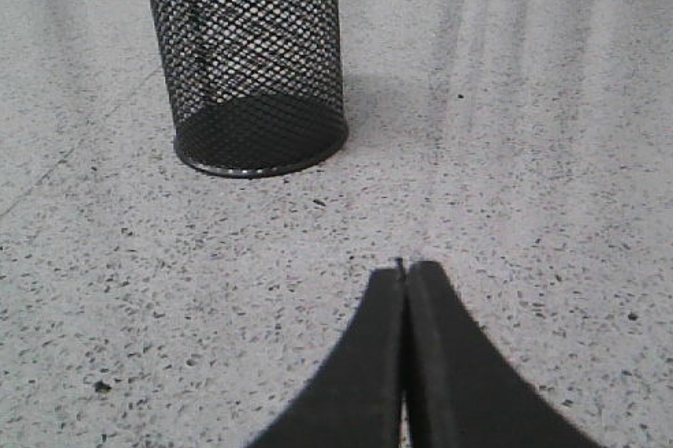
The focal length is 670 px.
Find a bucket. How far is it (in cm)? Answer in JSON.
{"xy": [242, 44], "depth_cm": 26.5}
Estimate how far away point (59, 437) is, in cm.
17.8
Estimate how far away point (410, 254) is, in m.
0.245
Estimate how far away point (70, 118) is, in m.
0.344
